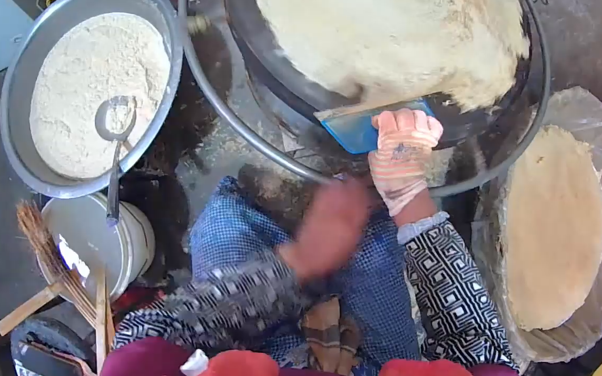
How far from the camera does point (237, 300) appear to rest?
36.6 centimetres

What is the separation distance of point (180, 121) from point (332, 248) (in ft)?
2.47

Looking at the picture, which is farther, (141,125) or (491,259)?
(141,125)

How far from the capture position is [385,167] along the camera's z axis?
391 mm

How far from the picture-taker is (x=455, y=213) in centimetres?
103.7

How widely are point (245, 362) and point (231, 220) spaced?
14.85 inches

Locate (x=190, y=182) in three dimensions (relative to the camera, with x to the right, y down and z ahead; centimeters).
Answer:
(-34.4, -1.2, 96.8)

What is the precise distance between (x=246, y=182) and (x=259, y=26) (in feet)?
1.89

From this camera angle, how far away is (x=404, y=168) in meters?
0.39

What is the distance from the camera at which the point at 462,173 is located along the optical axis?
1.03 m

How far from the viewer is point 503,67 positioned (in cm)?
49.5

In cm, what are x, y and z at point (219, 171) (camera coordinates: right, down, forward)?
(-24.7, -4.8, 97.1)

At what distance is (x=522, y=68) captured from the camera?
1.631ft

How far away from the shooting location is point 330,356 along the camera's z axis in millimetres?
381

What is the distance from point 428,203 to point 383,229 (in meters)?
0.12

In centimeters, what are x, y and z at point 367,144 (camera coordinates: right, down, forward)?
(8.4, -5.4, 40.5)

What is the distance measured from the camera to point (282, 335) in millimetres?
465

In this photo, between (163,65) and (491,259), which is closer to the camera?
(491,259)

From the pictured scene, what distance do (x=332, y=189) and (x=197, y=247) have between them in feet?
0.89

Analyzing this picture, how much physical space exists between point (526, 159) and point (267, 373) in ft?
2.76
